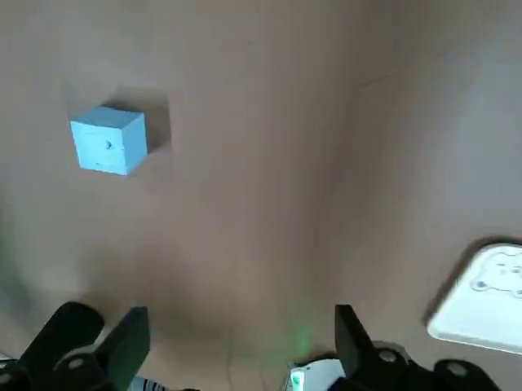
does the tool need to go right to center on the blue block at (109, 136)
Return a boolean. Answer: false
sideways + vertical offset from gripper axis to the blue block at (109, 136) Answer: The gripper should go 16.5 cm left and 9.9 cm up.
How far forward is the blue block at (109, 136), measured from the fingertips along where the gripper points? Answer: 21.4 cm or so.
